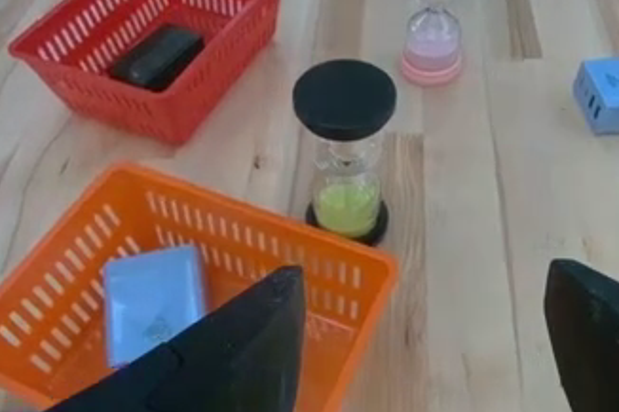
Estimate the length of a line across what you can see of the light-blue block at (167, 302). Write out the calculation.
True span ≈ 4.5 cm
Endpoints: (104, 312), (203, 298)
Span in pixels = √((203 - 104)² + (312 - 298)²) = 100 px
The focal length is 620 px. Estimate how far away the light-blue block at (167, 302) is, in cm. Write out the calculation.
Depth = focal length × true span / span in pixels = 620 × 4.5 / 100 = 27.9 cm
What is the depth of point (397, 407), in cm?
28.6
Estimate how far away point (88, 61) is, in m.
0.412
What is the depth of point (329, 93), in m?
0.276
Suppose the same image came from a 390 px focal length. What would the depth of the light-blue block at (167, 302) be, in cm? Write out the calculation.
Depth = focal length × true span / span in pixels = 390 × 4.5 / 100 = 17.6 cm
